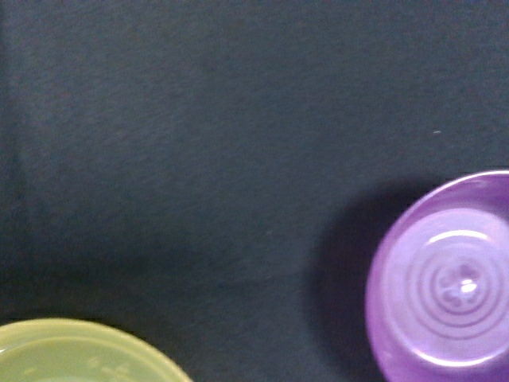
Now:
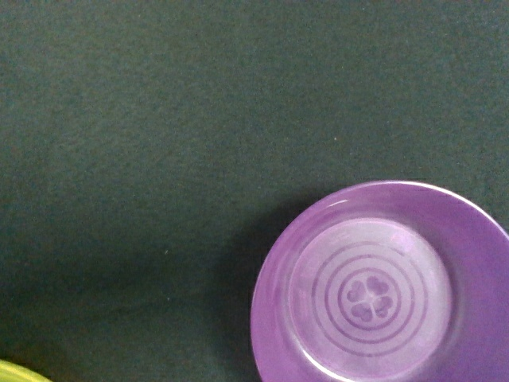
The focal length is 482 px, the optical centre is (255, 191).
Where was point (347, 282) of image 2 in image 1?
[440, 269]
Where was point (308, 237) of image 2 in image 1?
[407, 225]
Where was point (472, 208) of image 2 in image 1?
out of view
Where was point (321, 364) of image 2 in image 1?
[412, 345]
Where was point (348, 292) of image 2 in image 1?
[440, 278]
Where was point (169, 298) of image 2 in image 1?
[268, 276]
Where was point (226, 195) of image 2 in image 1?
[328, 181]
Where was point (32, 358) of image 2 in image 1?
[136, 327]
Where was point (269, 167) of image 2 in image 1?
[370, 156]
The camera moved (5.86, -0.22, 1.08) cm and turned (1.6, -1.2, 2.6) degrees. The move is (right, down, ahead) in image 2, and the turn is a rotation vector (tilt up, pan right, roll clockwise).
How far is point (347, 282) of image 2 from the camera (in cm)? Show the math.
Match in image 1: (440, 269)
Lens distortion: small
With the camera's turn undone = (440, 269) rotated by (-1.6, 1.2, -2.6) degrees = (456, 275)
Shift in x = 456 - 347 = 109 px
Pixels from centre = 456 - 255 = 201 px
Depth = (focal length · move right - pixels from centre · move ahead) / shift = (482 · 5.86 - 201 · 1.08) / 109 = (2824.52 - 217.08) / 109 = 2607.44 / 109 = 23.9 cm
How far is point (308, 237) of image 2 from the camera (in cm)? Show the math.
Match in image 1: (407, 225)
Lens distortion: small
With the camera's turn undone = (407, 225) rotated by (-1.6, 1.2, -2.6) degrees = (420, 232)
Shift in x = 420 - 308 = 112 px
Pixels from centre = 420 - 255 = 165 px
Depth = (focal length · move right - pixels from centre · move ahead) / shift = (482 · 5.86 - 165 · 1.08) / 112 = (2824.52 - 178.2) / 112 = 2646.32 / 112 = 23.6 cm
